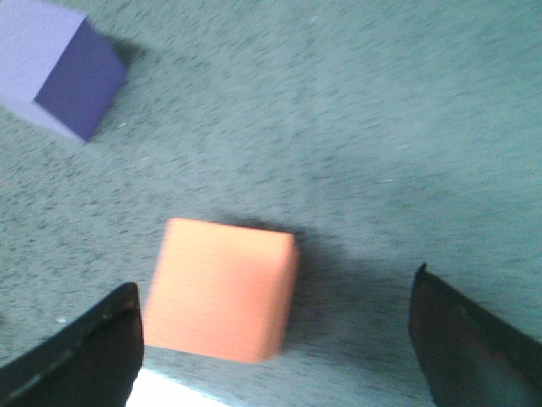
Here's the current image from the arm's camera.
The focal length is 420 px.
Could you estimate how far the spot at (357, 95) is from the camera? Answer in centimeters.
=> It's 28.0cm away.
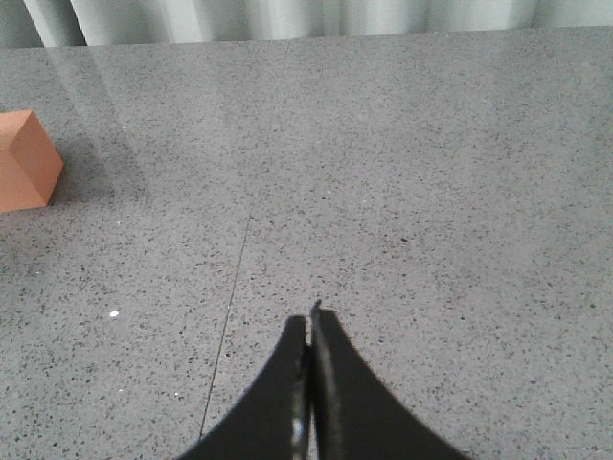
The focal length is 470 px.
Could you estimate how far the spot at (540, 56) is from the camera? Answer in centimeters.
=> It's 54.3cm away.
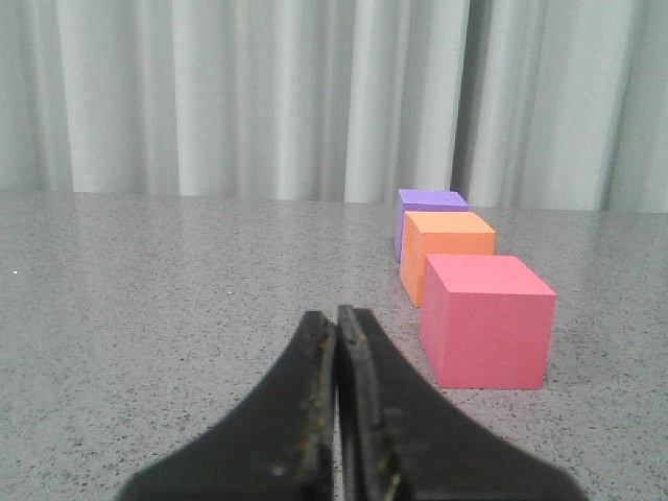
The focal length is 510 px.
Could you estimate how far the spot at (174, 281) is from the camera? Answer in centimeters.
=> It's 43.0cm away.
